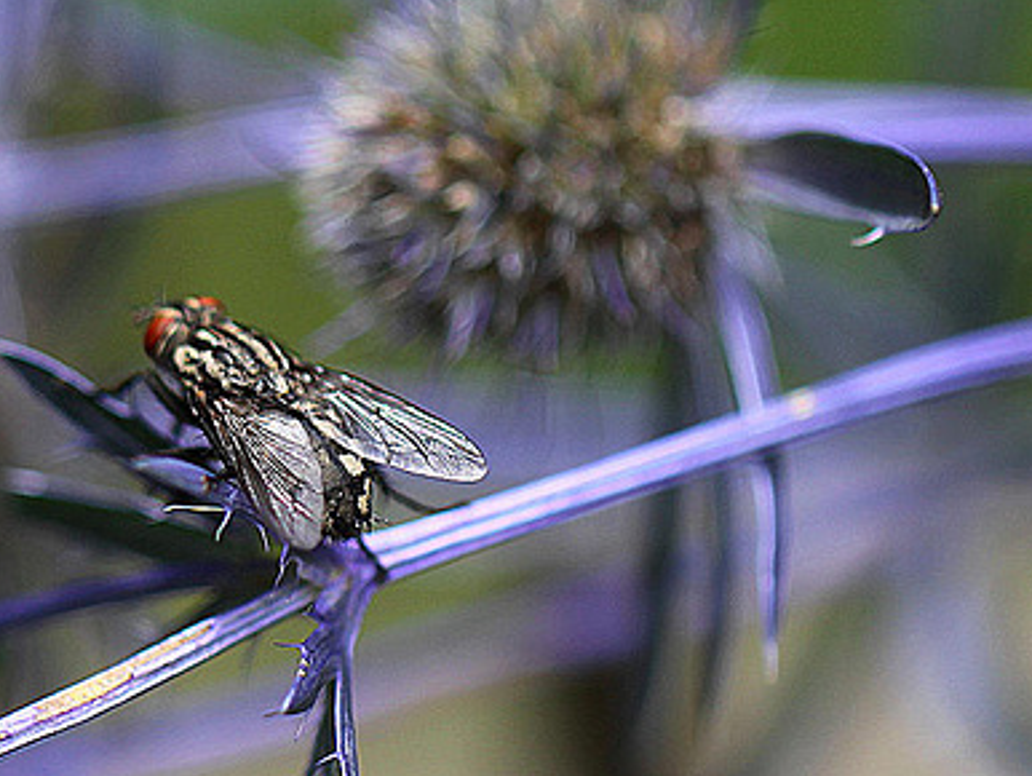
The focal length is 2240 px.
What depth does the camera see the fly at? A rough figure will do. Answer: 6 cm
